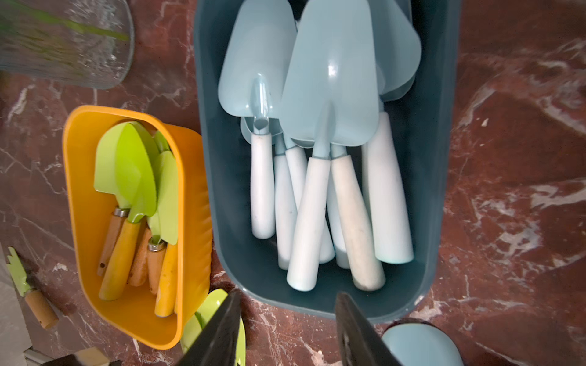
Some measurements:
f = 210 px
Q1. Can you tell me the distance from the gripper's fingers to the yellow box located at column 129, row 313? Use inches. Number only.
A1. 11.3

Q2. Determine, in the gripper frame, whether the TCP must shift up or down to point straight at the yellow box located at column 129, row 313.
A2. down

